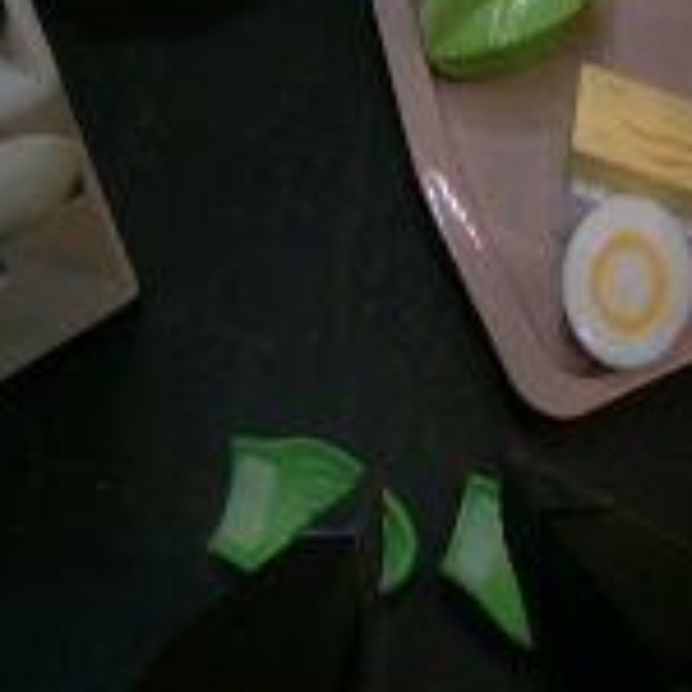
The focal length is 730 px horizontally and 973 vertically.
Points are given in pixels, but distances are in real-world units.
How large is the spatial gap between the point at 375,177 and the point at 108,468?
0.109 m

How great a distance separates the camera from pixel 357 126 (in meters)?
0.254

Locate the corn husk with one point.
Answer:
[292,495]

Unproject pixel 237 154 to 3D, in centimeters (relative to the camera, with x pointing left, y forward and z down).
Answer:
(3.5, 24.9, -4.8)

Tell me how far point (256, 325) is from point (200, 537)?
5.2 centimetres

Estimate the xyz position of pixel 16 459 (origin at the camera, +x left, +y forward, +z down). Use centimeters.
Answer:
(9.3, 21.5, 2.4)

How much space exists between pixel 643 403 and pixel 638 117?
6.8 centimetres

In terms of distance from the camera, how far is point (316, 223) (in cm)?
24.2

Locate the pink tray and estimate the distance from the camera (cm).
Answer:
(486,159), 24.9 cm

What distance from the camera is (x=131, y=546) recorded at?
0.684 feet

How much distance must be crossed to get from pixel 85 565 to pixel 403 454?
92 mm

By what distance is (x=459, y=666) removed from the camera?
0.199 meters

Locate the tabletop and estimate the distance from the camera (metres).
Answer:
(117,551), 0.208 metres

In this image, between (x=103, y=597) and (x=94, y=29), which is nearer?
(x=103, y=597)

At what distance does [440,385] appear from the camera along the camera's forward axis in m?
0.225

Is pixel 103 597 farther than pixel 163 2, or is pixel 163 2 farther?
pixel 163 2

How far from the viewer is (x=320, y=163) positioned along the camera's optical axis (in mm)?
249

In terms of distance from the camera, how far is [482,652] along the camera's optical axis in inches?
7.87

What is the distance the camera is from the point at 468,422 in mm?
222
